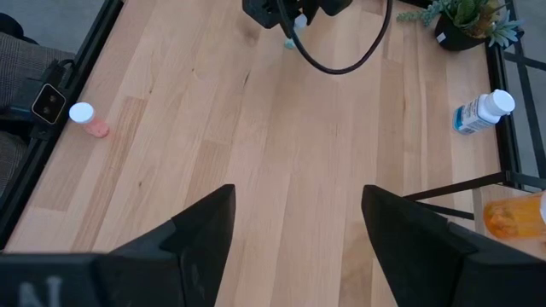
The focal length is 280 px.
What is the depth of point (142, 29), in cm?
46.2
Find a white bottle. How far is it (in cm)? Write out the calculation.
Pixel: (476, 115)
Opposite edges: (475, 99), (490, 125)
Apparent size = sqrt((490 - 475)**2 + (125 - 99)**2) = 30 px
True size ~ 5.1 cm
Distance = focal length * true size / apparent size = 280 * 5.1 / 30 = 47.6 cm
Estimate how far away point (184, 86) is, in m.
0.439
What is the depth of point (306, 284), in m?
0.375
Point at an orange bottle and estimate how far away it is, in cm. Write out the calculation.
Pixel: (514, 216)
Opposite edges: (513, 198), (520, 237)
Apparent size = sqrt((520 - 513)**2 + (237 - 198)**2) = 40 px
True size ~ 3.8 cm
Distance = focal length * true size / apparent size = 280 * 3.8 / 40 = 26.6 cm
